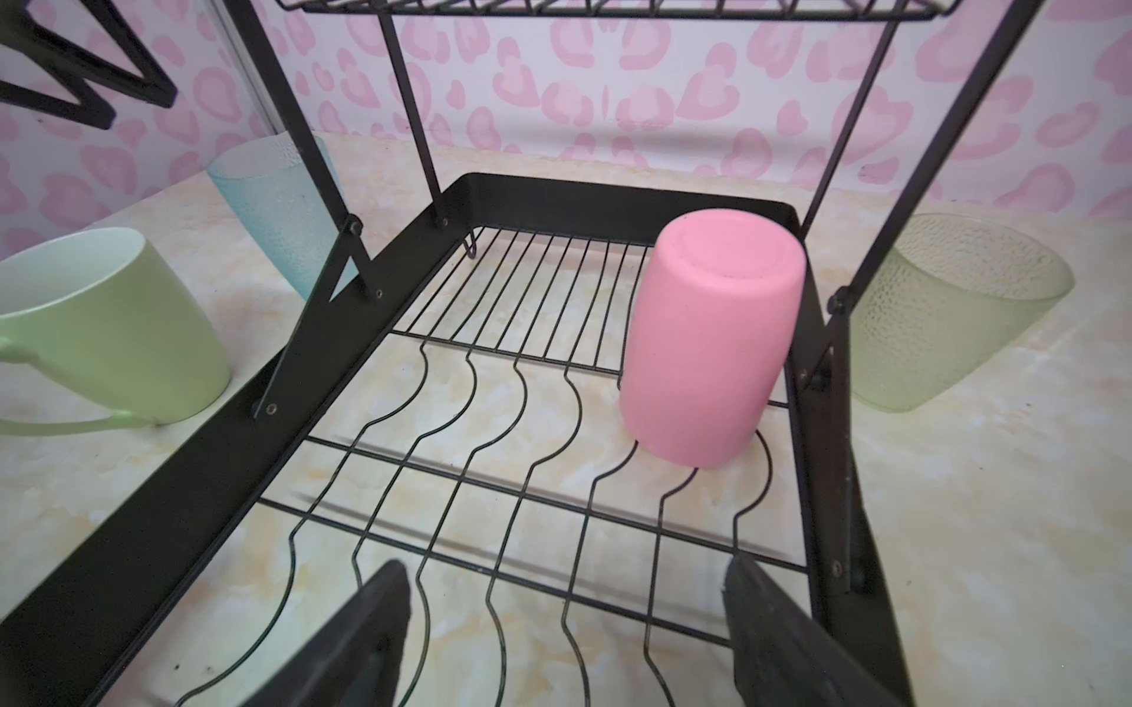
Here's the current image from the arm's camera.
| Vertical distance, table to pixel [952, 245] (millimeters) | 82 |
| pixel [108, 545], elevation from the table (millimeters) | 66 |
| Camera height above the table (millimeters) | 219 |
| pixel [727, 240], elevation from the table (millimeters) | 128 |
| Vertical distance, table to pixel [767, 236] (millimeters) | 129 |
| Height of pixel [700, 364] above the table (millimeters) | 93 |
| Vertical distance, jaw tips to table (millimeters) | 116 |
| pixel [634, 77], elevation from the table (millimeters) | 84 |
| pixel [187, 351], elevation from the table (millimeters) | 42 |
